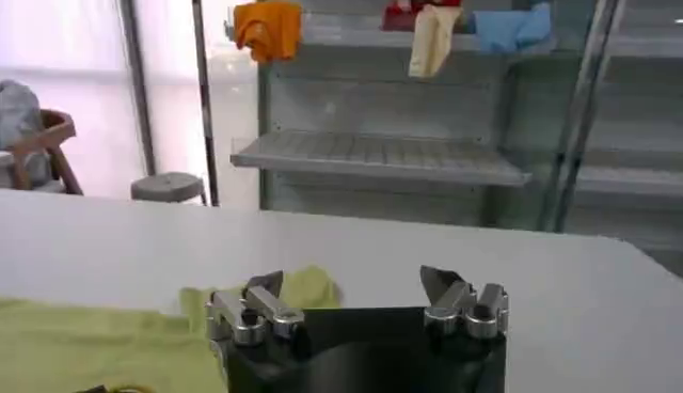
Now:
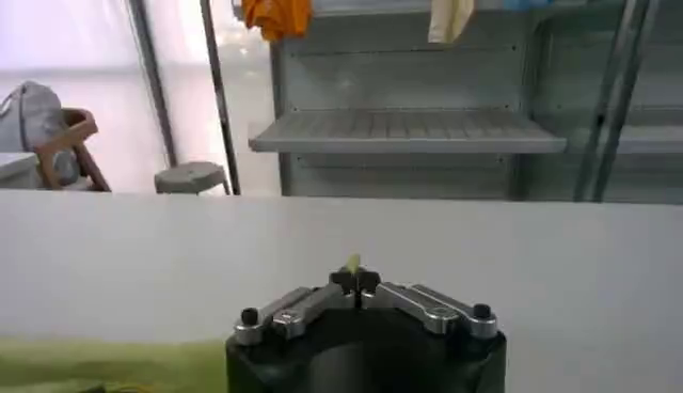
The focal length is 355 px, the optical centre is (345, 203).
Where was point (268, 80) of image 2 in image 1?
[254, 98]
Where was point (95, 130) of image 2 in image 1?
[73, 134]
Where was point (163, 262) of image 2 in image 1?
[144, 265]
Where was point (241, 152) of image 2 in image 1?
[223, 166]
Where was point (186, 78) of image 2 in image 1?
[172, 89]
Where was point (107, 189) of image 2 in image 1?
[80, 193]
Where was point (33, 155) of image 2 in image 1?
[7, 154]
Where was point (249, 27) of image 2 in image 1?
[239, 47]
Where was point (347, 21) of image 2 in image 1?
[334, 49]
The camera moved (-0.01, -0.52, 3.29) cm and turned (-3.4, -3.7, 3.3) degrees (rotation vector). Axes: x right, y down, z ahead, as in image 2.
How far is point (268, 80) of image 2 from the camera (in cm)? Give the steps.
In image 1: (254, 98)
Lens distortion: small
Without the rotation = (254, 98) rotated by (3.4, 3.7, -3.3) degrees = (270, 81)
Disparity in x = 270 - 268 = 2 px, too small to triangulate
Depth ≈ 151.2 cm
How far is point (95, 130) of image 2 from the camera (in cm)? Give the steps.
In image 1: (73, 134)
Lens distortion: small
Without the rotation = (73, 134) rotated by (3.4, 3.7, -3.3) degrees = (101, 130)
Disparity in x = 101 - 95 = 6 px, too small to triangulate
Depth ≈ 145.3 cm
